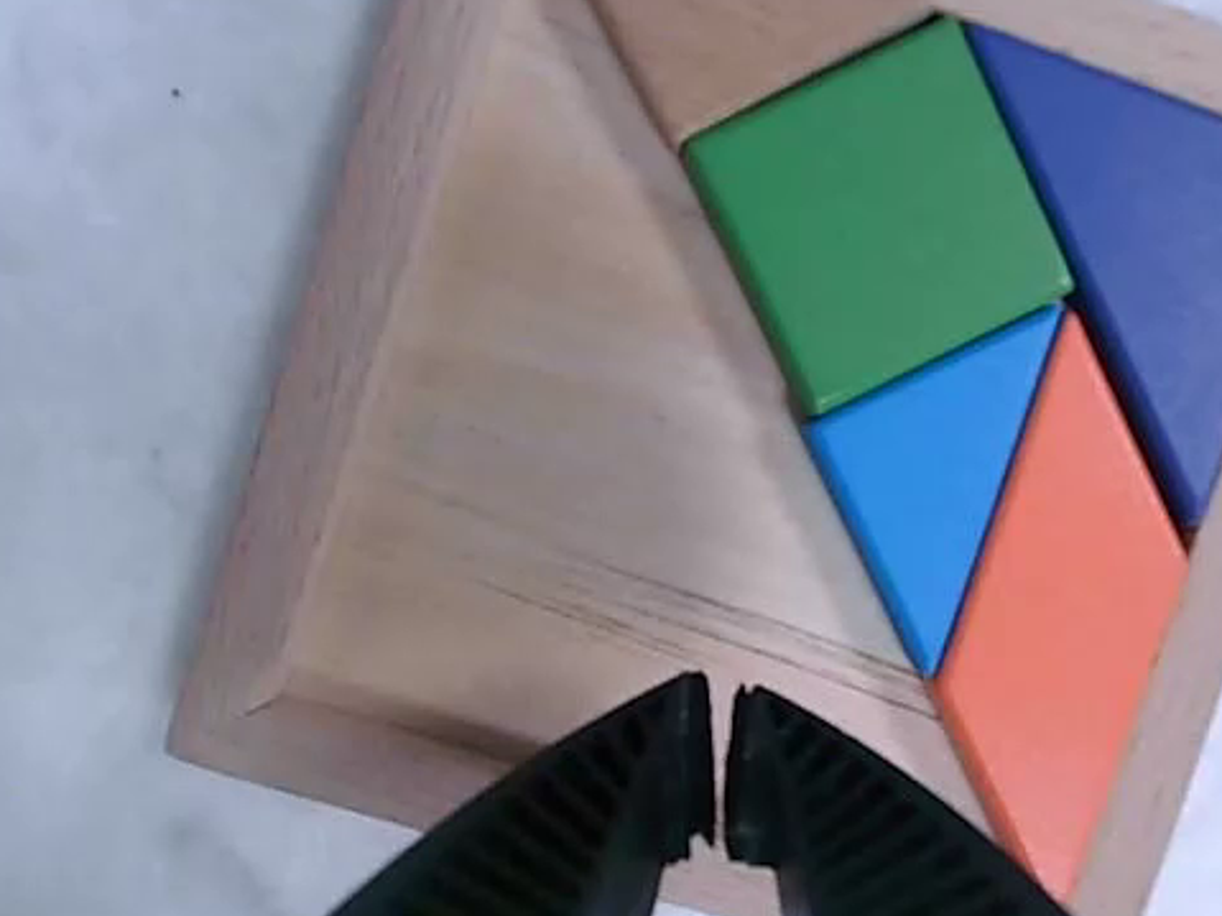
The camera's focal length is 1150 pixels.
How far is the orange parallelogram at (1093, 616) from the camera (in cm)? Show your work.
Actual size ≈ 2.4 cm
Endpoints: (976, 575), (1161, 640)
Apparent size = √((1161 - 976)² + (640 - 575)²) = 196 px
Depth = focal length · actual size / apparent size = 1150 · 2.4 / 196 = 14.1 cm
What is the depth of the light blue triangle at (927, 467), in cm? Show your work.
Actual size ≈ 2.4 cm
Endpoints: (810, 426), (998, 492)
Apparent size = √((998 - 810)² + (492 - 426)²) = 199 px
Depth = focal length · actual size / apparent size = 1150 · 2.4 / 199 = 13.9 cm
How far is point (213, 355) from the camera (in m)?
0.138
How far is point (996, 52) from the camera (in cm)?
13.4
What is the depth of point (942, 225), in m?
0.134
